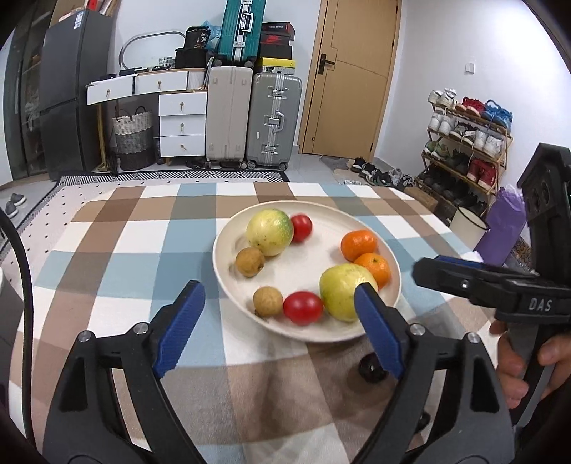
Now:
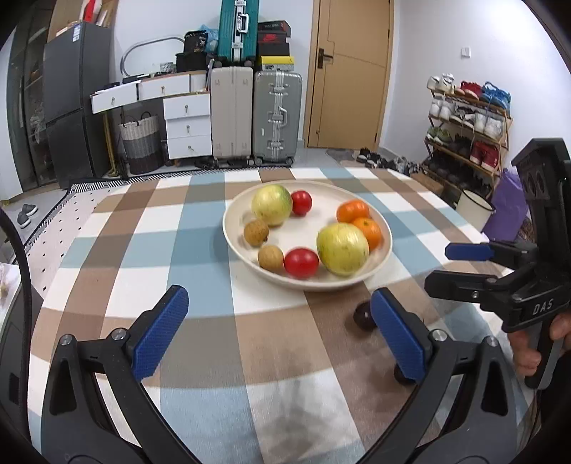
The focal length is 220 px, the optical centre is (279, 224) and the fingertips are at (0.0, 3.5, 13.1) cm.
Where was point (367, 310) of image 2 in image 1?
[373, 362]
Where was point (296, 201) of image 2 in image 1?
[296, 227]
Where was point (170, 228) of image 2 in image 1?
[153, 249]
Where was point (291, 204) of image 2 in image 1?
[292, 234]
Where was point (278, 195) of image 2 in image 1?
[278, 223]
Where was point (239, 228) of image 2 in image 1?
[231, 255]
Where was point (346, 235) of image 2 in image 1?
[355, 280]
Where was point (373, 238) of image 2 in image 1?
[382, 279]
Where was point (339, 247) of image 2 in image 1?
[346, 296]
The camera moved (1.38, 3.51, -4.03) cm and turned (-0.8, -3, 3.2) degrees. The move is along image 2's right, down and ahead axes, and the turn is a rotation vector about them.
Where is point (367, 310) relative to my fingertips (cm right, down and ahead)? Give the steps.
Match in image 1: (373, 362)
Lens distortion: too large to triangulate
Estimated depth ≈ 19.3 cm
Right of the camera ≈ 8.7 cm
Down from the camera ≈ 8.4 cm
Offset = (right, down, depth) − fingertips = (8.7, 8.4, 19.3) − (0.0, 3.5, 13.1) = (8.7, 4.9, 6.2) cm
Would the fingertips close on that exact spot? no
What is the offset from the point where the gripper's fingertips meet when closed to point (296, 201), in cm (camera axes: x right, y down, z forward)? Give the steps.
Match in image 1: (296, 227)
Lens distortion: small
Corrected for the turn = (296, 227) rotated by (0.8, 3, -3.2) degrees = (308, 223)
Disparity in y = 223 − 201 = 22 px
Pixels from centre = 223 − 224 = -1 px
Depth = (focal length × move down − pixels from centre × move ahead) / disparity = (220 × 3.51 − (-1) × (-4.03)) / 22 = (772.2 − 4.03) / 22 = 768.17 / 22 = 34.9 cm
Right of the camera ≈ 2.7 cm
Down from the camera ≈ -3.8 cm
Offset = (right, down, depth) − fingertips = (2.7, -3.8, 34.9) − (0.0, 3.5, 13.1) = (2.7, -7.3, 21.8) cm
Would the fingertips close on that exact spot? no
